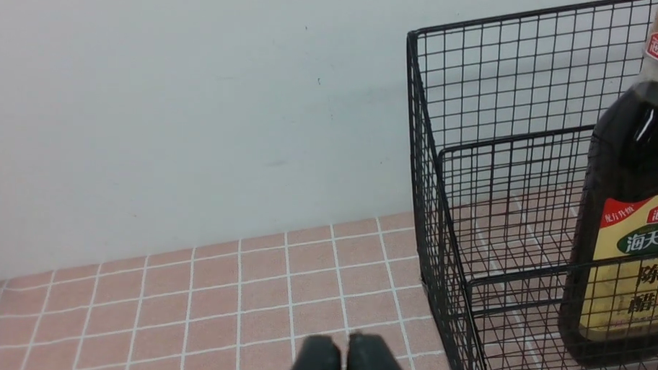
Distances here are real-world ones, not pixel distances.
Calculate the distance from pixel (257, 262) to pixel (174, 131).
15.1cm.

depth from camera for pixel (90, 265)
67.4cm.

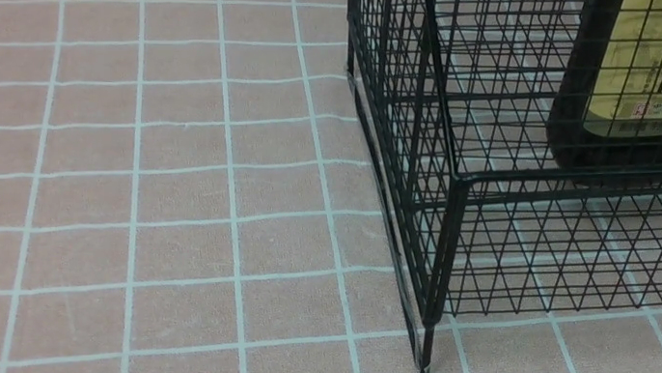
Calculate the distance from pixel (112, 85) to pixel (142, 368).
20.3cm.

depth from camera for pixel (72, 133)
48.3cm.

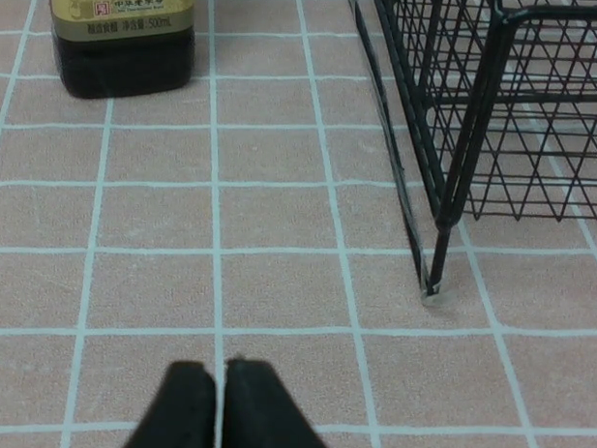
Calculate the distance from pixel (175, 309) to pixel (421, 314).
8.7cm.

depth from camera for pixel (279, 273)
32.7cm.

